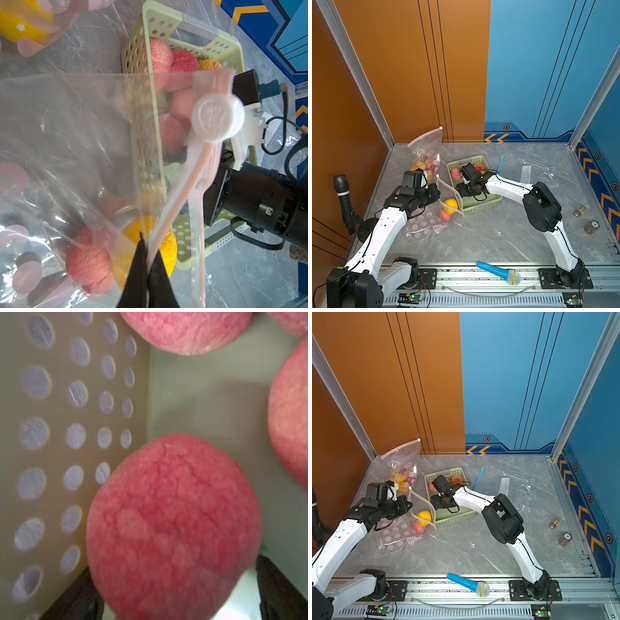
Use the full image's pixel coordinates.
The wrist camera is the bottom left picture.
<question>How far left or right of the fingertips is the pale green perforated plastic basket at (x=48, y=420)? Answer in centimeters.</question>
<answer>4.5 cm to the left</answer>
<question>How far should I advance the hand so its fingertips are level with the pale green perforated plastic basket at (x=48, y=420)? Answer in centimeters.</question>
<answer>roughly 0.5 cm</answer>
